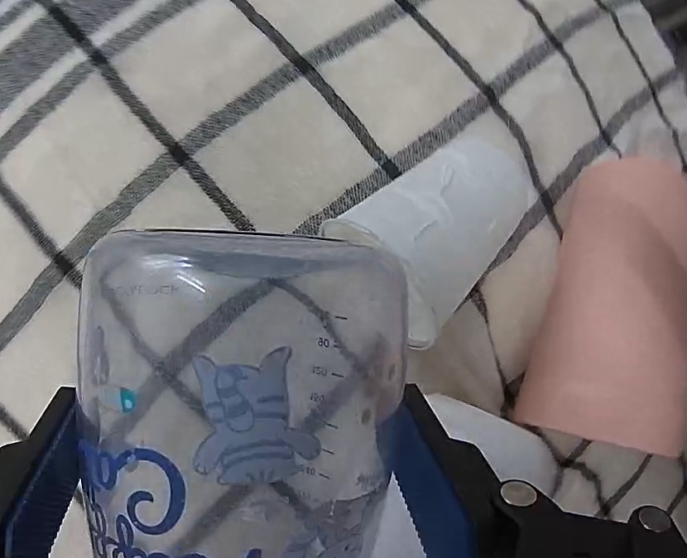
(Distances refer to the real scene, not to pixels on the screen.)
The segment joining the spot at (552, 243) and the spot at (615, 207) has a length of 4.7 centimeters.
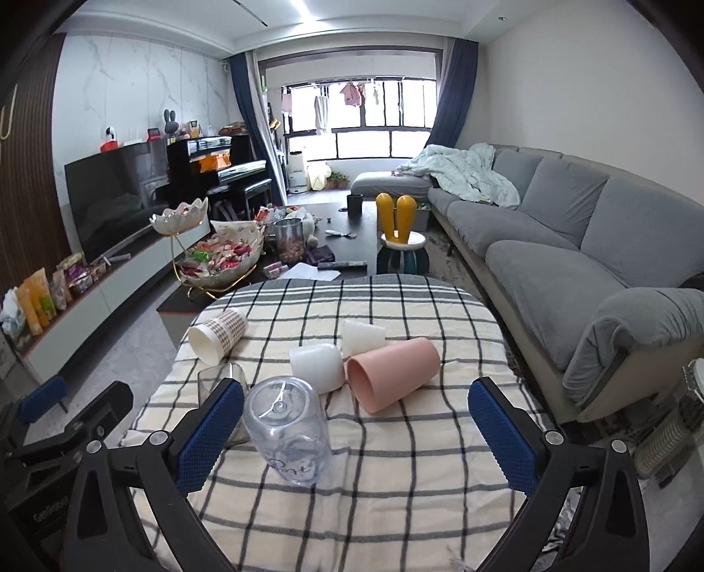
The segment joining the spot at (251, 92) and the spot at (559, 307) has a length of 379.9 centimeters.
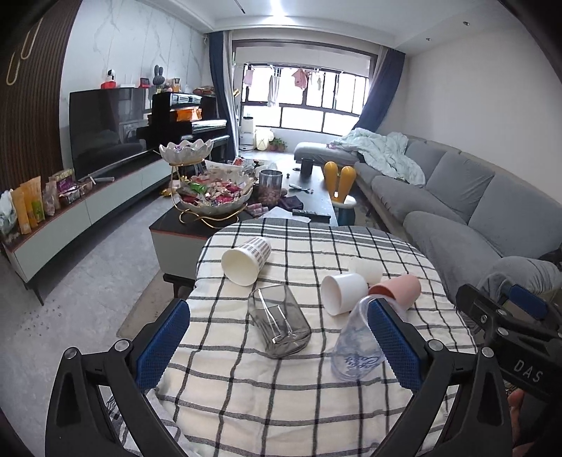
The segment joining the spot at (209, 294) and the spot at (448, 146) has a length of 260.0 centimeters.
